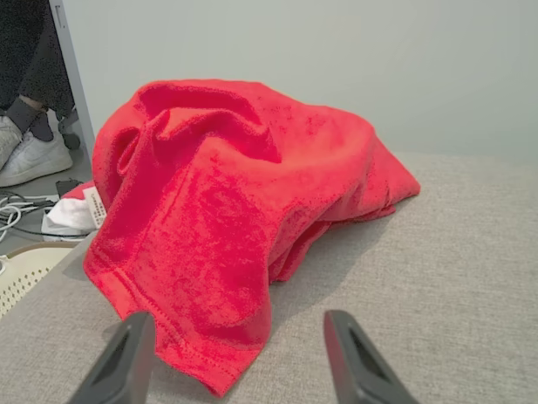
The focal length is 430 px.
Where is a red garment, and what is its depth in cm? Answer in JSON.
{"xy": [235, 167], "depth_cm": 21.8}
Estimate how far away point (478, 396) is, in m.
0.198
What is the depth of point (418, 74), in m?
0.560
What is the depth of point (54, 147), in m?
1.282
